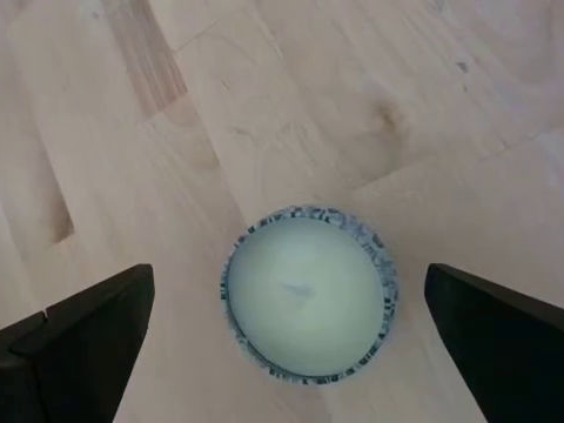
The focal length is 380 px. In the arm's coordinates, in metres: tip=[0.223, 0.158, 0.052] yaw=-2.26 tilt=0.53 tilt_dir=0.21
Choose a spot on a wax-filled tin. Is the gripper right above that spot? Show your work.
Wax-filled tin: at (310, 291)
Going straight down, the gripper lands at: (311, 266)
Error right in the image: about 0.000 m
Error up in the image: about -0.009 m
Image right, in the arm's axes = (cos(yaw), sin(yaw)) = (cos(-2.26), sin(-2.26)) = (-0.636, -0.772)
Image up, in the arm's axes = (-sin(yaw), cos(yaw)) = (0.772, -0.636)
Move = error right * image right + error up * image up = 0.000 * (-0.636, -0.772) + (-0.009) * (0.772, -0.636) = (-0.007, 0.006) m
Target = tip + move = (0.223, 0.158) + (-0.007, 0.006) = (0.216, 0.164) m
Length of the move = sqrt((-0.007)^2 + 0.006^2) = 0.009 m
Lined up (within 0.02 m)? 0.009 < 0.02, so yes
